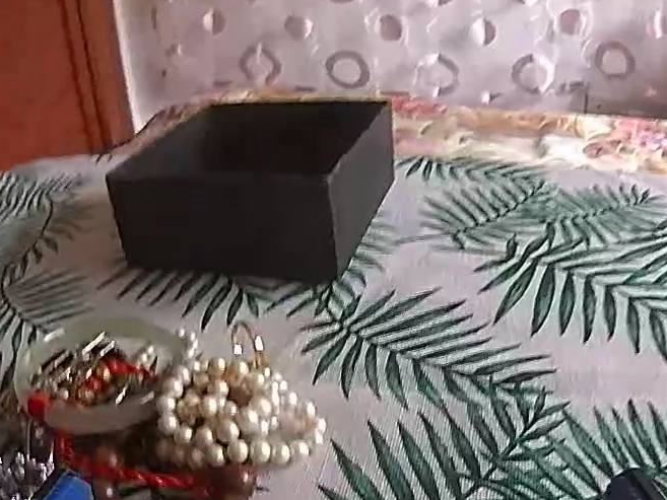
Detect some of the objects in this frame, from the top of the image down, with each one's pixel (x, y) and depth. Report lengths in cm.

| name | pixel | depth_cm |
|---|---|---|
| black box | [286, 191] | 28.2 |
| white pearl bracelet | [217, 411] | 20.9 |

